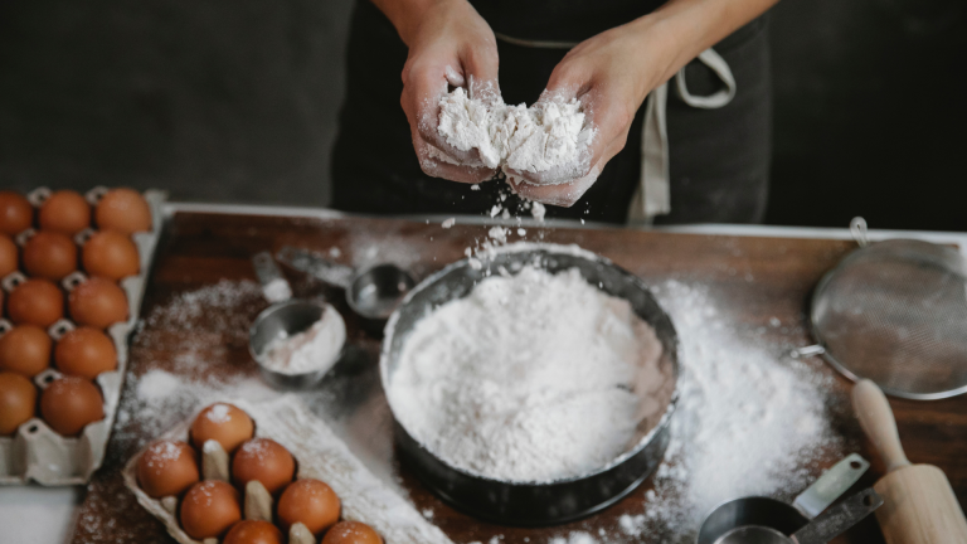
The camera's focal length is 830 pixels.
In the actual world, the small metal cup at 285,325 is how far from the metal measuring cup at 355,282? about 6.9 centimeters
Tell me the depth offset from the brown egg at 71,404 to the metal measuring cup at 355,282. about 9.8 centimeters
Depth of the small metal cup at 285,325 from the viewer? about 69.6 centimeters
I need to know: is the metal cake tin at 553,491 over 100 centimeters from the camera? Return a boolean. false
What's the camera's distance to pixel 457,346? about 65.8 centimeters
distance camera pixel 315,287 about 73.8 centimeters
